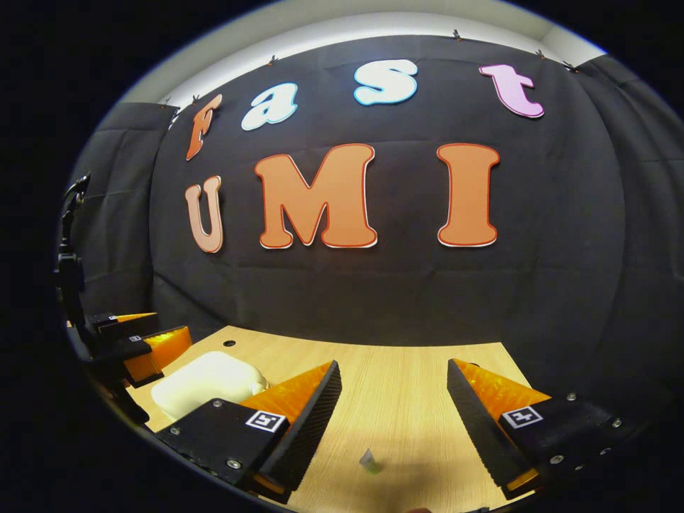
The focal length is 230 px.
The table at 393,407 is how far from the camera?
422 millimeters.
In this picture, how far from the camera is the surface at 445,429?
308 millimeters.
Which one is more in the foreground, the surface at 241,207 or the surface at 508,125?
The surface at 508,125.
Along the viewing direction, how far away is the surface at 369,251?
617 millimeters.
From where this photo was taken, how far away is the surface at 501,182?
454 millimeters.
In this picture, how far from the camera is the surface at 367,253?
620 millimeters.
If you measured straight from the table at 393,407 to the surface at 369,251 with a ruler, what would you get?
460 millimeters.
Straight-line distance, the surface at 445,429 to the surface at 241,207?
882 millimeters.
